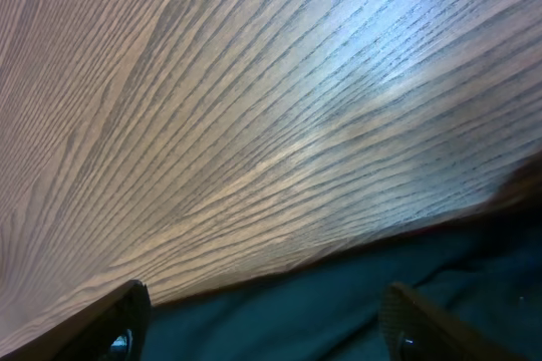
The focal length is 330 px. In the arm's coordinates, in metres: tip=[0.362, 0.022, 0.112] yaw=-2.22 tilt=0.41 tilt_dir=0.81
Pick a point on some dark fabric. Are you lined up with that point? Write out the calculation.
Dark fabric: at (498, 269)
Spot straight below the gripper: (344, 168)
Gap right in the image ≈ 0.087 m
Gap up in the image ≈ -0.041 m
Image right, in the arm's axes = (cos(yaw), sin(yaw)) = (cos(-2.22), sin(-2.22)) = (-0.605, -0.797)
Image up, in the arm's axes = (-sin(yaw), cos(yaw)) = (0.797, -0.605)
Move = gap right · image right + gap up · image up = 0.087 · (-0.605, -0.797) + (-0.041) · (0.797, -0.605) = (-0.085, -0.045) m
Goal = tip + move = (0.362, 0.022) + (-0.085, -0.045) = (0.277, -0.023) m
Distance to move = √((-0.085)² + (-0.045)²) = 0.096 m
Lined up (within 0.02 m)? 0.096 ≥ 0.02, so no
